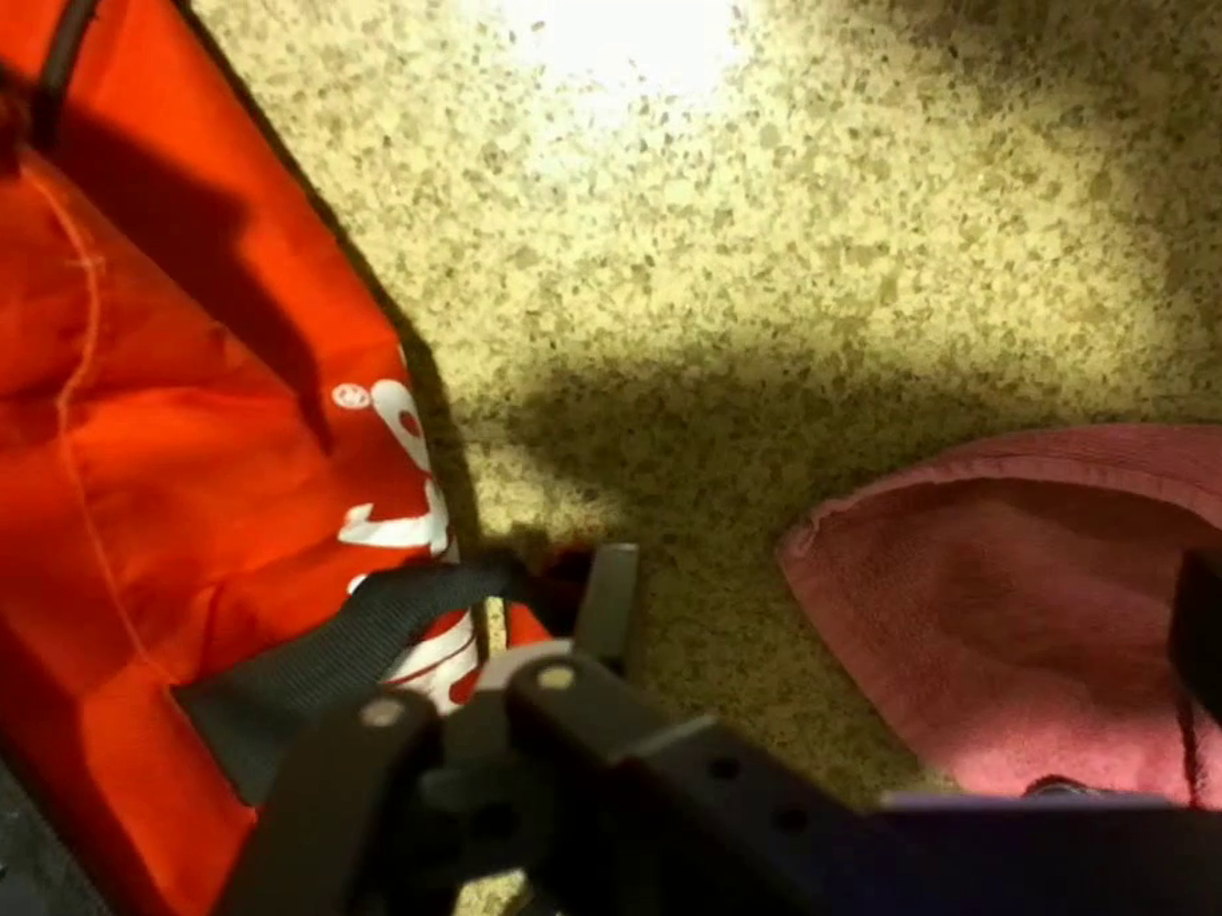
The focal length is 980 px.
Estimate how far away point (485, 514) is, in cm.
33.8
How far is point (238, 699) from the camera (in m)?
0.23
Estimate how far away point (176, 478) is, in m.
0.21
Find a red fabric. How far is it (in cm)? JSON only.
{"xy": [152, 458], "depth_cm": 20.6}
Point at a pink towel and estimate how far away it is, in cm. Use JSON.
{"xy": [983, 576], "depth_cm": 35.4}
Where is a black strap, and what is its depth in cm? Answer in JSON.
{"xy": [253, 705], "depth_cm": 22.7}
